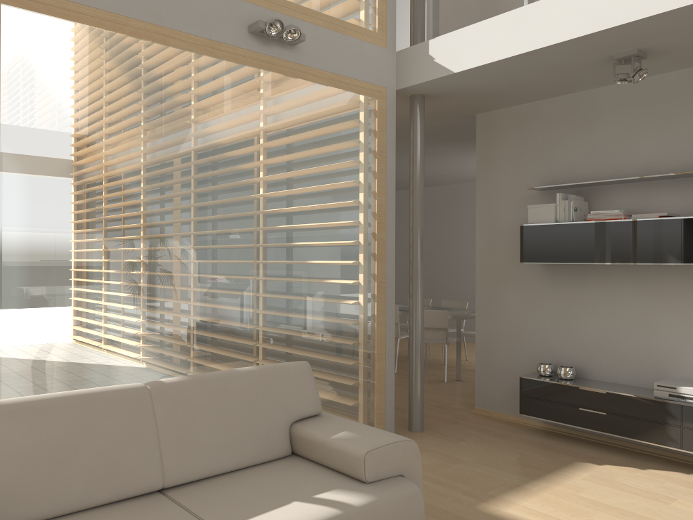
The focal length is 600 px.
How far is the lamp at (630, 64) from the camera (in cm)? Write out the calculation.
Edges: (612, 70), (648, 70)
True size: about 22.7 cm
Apparent size = 648 - 612 = 36 px
Distance = focal length * true size / apparent size = 600 * 22.7 / 36 = 378.3 cm
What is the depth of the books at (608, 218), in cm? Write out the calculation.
Edges: (586, 219), (631, 217)
True size: about 32.9 cm
Apparent size = sqrt((631 - 586)^2 + (219 - 217)^2) = 45 px
Distance = focal length * true size / apparent size = 600 * 32.9 / 45 = 438.7 cm
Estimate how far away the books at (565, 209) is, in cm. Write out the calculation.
Edges: (564, 193), (564, 222)
True size: about 22.6 cm
Apparent size = 222 - 193 = 29 px
Distance = focal length * true size / apparent size = 600 * 22.6 / 29 = 467.6 cm
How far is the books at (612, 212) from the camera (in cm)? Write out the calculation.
Edges: (589, 212), (627, 211)
True size: about 27.5 cm
Apparent size = sqrt((627 - 589)^2 + (212 - 211)^2) = 38 px
Distance = focal length * true size / apparent size = 600 * 27.5 / 38 = 434.2 cm
